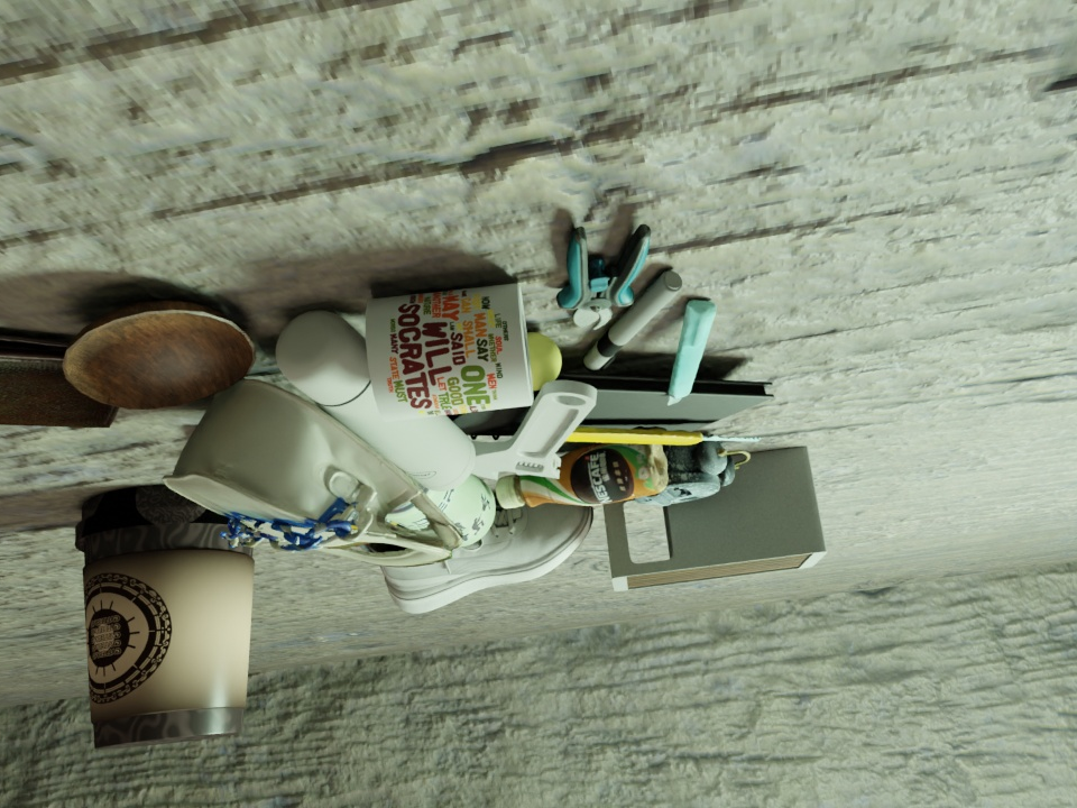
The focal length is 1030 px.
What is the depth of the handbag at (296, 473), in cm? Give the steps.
Opposite edges: (219, 393), (443, 560)
Actual span ≈ 19.8 cm
Apparent span = √((443 − 219)² + (560 − 393)²) = 279 px
Depth = focal length × actual span / apparent span = 1030 × 19.8 / 279 = 73.1 cm
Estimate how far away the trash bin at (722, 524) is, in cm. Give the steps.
Opposite edges: (606, 531), (818, 504)
Actual span ≈ 23.8 cm
Apparent span = √((818 − 606)² + (531 − 504)²) = 214 px
Depth = focal length × actual span / apparent span = 1030 × 23.8 / 214 = 114.6 cm
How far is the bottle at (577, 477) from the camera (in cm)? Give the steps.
Opposite edges: (496, 482), (668, 474)
Actual span ≈ 16.6 cm
Apparent span = √((668 − 496)² + (482 − 474)²) = 172 px
Depth = focal length × actual span / apparent span = 1030 × 16.6 / 172 = 99.4 cm
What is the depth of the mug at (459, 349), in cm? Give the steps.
Opposite edges: (366, 349), (527, 349)
Actual span ≈ 10.0 cm
Apparent span = 527 − 366 = 161 px
Depth = focal length × actual span / apparent span = 1030 × 10.0 / 161 = 64.0 cm
